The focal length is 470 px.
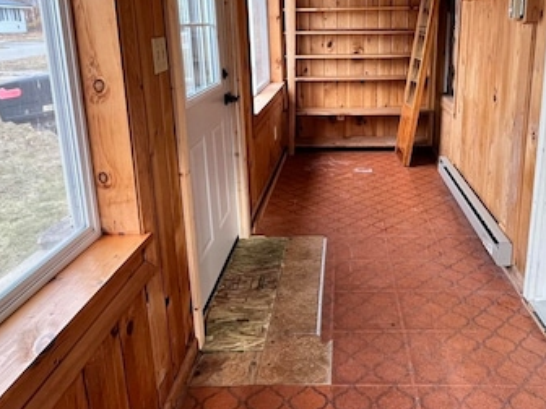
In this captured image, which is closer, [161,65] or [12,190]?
[12,190]

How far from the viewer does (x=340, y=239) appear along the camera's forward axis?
3.00m

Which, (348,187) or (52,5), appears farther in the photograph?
(348,187)

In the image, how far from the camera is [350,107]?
192 inches

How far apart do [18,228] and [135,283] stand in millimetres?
371

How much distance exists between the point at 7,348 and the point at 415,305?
5.70 ft

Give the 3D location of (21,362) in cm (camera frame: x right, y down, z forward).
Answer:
(-47, 29, 104)

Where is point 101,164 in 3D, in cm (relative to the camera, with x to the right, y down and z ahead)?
(-48, -13, 142)

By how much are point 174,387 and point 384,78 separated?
3.75 metres

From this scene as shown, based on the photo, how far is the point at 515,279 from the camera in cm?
235

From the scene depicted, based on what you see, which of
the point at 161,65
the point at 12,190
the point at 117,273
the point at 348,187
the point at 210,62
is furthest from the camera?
the point at 348,187

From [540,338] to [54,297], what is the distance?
73.7 inches

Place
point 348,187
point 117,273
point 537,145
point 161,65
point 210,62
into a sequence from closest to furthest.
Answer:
point 117,273, point 161,65, point 537,145, point 210,62, point 348,187

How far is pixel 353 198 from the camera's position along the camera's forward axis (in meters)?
3.64

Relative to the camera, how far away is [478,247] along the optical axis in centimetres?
278

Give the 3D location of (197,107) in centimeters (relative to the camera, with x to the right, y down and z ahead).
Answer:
(-33, -45, 216)

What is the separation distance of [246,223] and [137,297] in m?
1.56

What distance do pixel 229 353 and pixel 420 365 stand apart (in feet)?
2.56

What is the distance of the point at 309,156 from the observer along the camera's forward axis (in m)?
4.79

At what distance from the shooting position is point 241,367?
6.64ft

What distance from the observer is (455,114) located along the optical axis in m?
3.73

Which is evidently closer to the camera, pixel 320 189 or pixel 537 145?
pixel 537 145

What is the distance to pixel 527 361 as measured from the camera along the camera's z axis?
6.19ft
